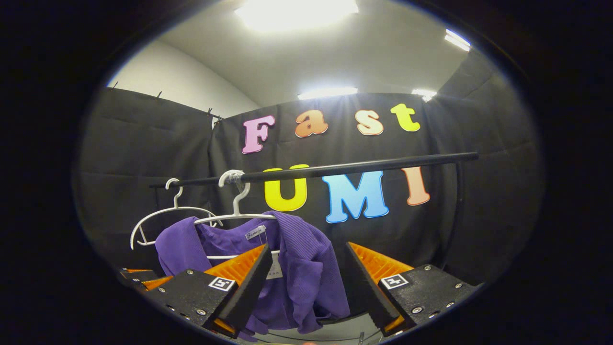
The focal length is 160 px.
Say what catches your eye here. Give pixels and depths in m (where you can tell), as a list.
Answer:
- garment (307,269): 0.250 m
- empty hanger (176,207)

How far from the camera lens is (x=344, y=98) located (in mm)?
1033

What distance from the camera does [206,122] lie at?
3.729 ft

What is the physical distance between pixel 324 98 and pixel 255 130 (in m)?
0.621

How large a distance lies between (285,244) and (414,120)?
3.911 ft

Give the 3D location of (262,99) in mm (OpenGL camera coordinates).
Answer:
(-901, 1747, -2651)

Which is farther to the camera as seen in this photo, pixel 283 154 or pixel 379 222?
pixel 283 154

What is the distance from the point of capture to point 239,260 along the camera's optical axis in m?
0.103

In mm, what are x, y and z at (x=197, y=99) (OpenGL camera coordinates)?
(-1199, 942, -1149)

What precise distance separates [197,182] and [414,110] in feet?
4.448

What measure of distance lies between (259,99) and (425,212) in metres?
3.227

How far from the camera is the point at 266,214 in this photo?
0.922ft

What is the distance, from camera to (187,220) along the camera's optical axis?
7.90 inches

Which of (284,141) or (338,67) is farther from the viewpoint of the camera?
(338,67)

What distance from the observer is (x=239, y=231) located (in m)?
0.282

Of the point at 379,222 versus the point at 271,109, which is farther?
the point at 271,109

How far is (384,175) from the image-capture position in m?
0.830

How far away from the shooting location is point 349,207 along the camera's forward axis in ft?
2.657
